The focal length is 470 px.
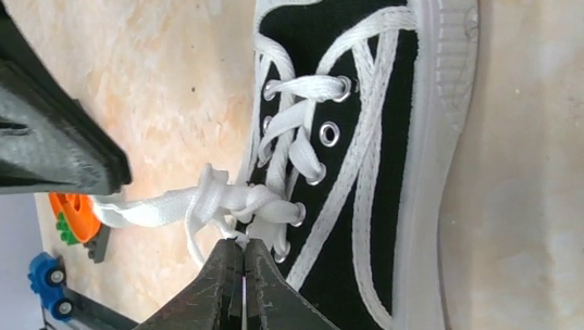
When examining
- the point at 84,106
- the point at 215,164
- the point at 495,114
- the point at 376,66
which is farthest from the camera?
the point at 84,106

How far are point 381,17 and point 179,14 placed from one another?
20.6cm

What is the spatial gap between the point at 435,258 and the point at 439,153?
42 mm

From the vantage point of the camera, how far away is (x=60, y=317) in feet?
2.031

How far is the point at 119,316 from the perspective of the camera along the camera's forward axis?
49.2 cm

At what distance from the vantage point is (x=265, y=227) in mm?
167

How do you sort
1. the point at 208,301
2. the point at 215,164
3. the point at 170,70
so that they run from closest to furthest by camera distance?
the point at 208,301 → the point at 215,164 → the point at 170,70

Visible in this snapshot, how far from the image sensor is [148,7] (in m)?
0.352

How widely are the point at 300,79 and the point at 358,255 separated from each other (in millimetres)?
64

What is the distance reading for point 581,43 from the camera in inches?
6.02

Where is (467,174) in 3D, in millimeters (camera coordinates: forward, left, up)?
(184, -66, -4)

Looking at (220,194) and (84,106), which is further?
(84,106)

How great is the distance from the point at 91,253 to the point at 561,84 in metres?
0.467

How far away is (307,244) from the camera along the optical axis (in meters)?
0.166

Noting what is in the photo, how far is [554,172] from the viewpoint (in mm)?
162

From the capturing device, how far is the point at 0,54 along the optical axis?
0.529ft

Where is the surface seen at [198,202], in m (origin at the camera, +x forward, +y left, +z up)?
(0.169, 0.034, -0.014)

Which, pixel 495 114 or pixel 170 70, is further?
pixel 170 70

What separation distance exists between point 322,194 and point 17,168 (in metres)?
0.114

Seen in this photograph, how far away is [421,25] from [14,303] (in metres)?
0.790

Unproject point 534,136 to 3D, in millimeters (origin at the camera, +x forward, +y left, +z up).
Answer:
(166, -82, 10)

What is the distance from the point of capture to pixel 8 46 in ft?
0.534

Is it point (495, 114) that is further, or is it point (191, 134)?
point (191, 134)
